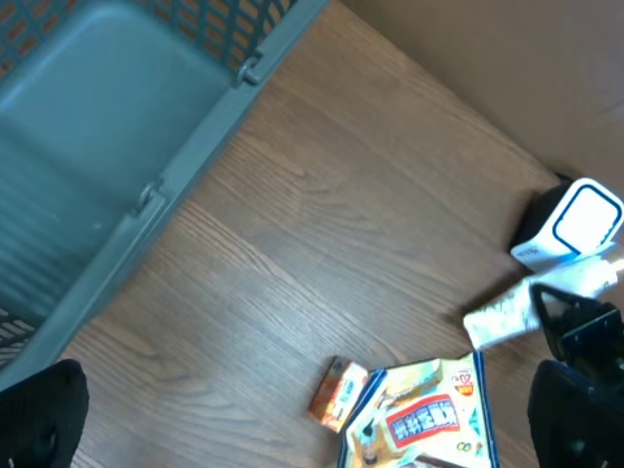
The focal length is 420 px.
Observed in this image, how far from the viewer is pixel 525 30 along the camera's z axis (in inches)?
20.56

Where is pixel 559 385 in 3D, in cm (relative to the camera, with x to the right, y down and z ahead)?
(4.6, 2.8, 7.8)

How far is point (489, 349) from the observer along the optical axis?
57.6cm

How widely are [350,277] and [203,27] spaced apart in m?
0.346

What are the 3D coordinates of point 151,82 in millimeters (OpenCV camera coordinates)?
(-192, -181, 499)

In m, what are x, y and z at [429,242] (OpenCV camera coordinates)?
(0.161, 0.012, 0.585)

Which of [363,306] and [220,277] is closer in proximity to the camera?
[220,277]

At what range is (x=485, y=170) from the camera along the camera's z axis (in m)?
0.634

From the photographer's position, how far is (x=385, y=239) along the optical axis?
569mm

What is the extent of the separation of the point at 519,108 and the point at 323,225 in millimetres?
340

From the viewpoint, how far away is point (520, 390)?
8.9 centimetres

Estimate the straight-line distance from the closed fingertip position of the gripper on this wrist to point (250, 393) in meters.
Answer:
0.425

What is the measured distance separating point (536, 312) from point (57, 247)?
54.7cm

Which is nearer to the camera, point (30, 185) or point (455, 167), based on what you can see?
point (30, 185)

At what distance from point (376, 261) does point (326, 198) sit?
0.106 m

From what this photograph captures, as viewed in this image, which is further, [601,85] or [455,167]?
[455,167]

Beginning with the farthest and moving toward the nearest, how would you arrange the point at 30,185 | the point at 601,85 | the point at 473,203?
1. the point at 473,203
2. the point at 601,85
3. the point at 30,185

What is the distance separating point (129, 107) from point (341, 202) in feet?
0.932

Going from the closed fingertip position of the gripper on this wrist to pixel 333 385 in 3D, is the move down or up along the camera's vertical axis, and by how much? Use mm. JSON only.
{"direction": "down", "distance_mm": 140}

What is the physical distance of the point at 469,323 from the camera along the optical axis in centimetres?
54.8

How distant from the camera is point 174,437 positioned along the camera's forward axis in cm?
45.7

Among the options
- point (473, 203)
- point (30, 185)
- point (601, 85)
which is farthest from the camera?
point (473, 203)

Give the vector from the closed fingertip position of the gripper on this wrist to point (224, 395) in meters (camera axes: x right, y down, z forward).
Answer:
(-0.097, 0.151, 0.383)

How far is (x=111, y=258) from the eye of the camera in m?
0.215

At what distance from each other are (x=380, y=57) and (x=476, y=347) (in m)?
0.431

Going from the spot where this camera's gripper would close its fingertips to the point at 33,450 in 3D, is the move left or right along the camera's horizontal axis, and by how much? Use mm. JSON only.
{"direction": "left", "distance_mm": 49}

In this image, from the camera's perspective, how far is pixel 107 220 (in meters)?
0.458
